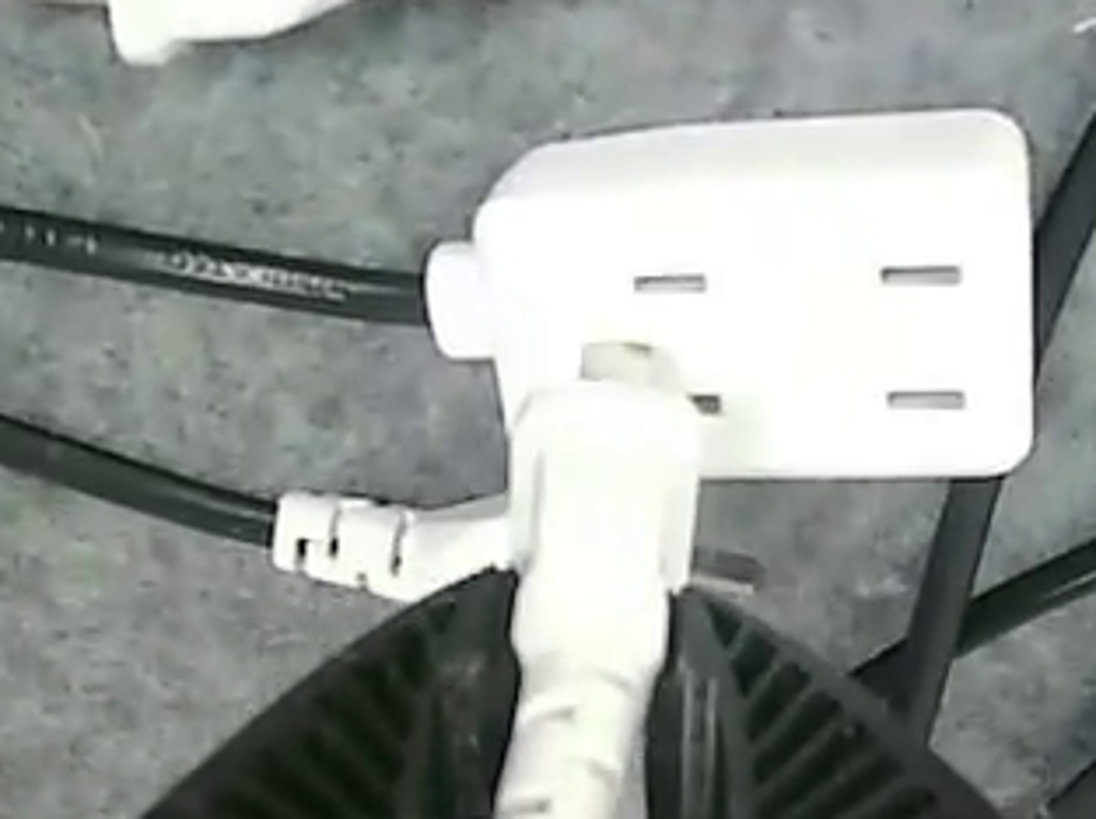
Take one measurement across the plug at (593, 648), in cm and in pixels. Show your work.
True size ≈ 1.2 cm
Edge pixels: (514, 645), (664, 651)
Apparent size = √((664 - 514)² + (651 - 645)²) = 150 px
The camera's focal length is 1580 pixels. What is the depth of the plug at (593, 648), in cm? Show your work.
Depth = focal length · true size / apparent size = 1580 · 1.2 / 150 = 12.6 cm
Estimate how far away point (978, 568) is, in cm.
18.0
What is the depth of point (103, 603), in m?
0.187
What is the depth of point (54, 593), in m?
0.186
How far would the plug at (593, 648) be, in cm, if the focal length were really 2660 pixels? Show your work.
Depth = focal length · true size / apparent size = 2660 · 1.2 / 150 = 21.3 cm
